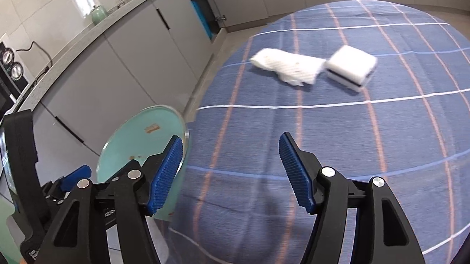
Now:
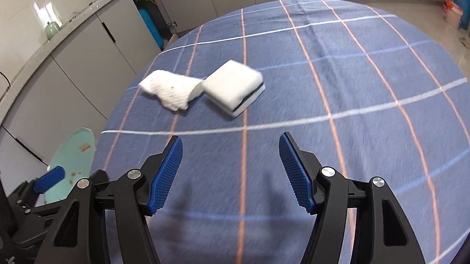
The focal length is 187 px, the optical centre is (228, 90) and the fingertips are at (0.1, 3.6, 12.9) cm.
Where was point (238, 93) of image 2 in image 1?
[364, 72]
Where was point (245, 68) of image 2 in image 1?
[363, 52]
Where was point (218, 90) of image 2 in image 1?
[347, 68]
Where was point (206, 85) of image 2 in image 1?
[332, 63]
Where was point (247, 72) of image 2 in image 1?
[366, 55]
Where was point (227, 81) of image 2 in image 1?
[352, 61]
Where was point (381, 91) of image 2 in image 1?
[449, 81]
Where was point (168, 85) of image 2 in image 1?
[291, 61]
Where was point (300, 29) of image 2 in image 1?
[383, 27]
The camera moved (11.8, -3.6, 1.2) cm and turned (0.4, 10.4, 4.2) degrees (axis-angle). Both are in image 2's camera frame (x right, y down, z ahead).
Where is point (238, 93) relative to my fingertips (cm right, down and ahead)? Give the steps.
Same point in image 1: (364, 72)
Lens distortion: too large to triangulate
Estimated depth ≈ 20.0 cm
Right of the camera = (x - centre x) * depth / focal length = (238 - 228) * 20.0 / 187 = 1.1 cm
Down from the camera = (y - centre y) * depth / focal length = (93 - 90) * 20.0 / 187 = 0.3 cm
Offset = (right, down, depth) - fingertips = (1.1, 0.3, 20.0) - (0.1, 3.6, 12.9) = (1.0, -3.3, 7.1) cm
Would the fingertips close on that exact spot? no
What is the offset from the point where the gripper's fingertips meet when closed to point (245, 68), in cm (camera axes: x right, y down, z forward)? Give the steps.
Same point in image 1: (363, 52)
Lens distortion: too large to triangulate
Estimated depth ≈ 22.1 cm
Right of the camera = (x - centre x) * depth / focal length = (245 - 228) * 22.1 / 187 = 2.0 cm
Down from the camera = (y - centre y) * depth / focal length = (68 - 90) * 22.1 / 187 = -2.6 cm
Offset = (right, down, depth) - fingertips = (2.0, -2.6, 22.1) - (0.1, 3.6, 12.9) = (1.9, -6.2, 9.2) cm
Would the fingertips close on that exact spot? no
